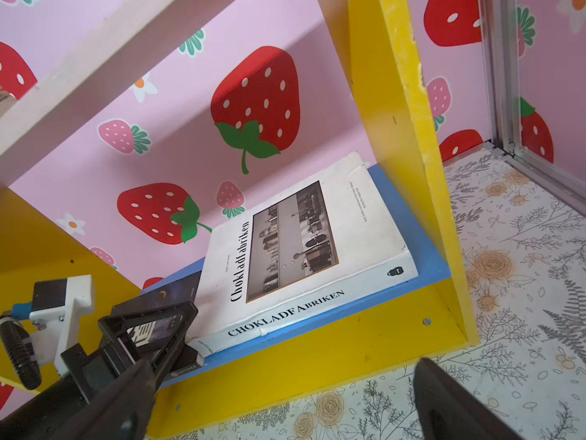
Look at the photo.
Give me the fingertip distance to the blue board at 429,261.
A. 20.6 cm B. 8.3 cm C. 13.1 cm
=> A.
So if I just push forward from here, do I pass within 3 cm of the thick white book?
A. Yes B. No
=> B.
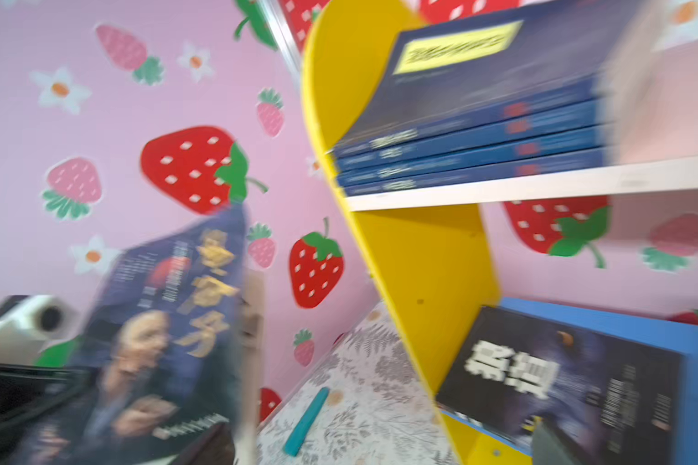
Give me the fingertip distance to the navy book at 535,368.
A. 17.0 cm B. 31.5 cm
=> B.
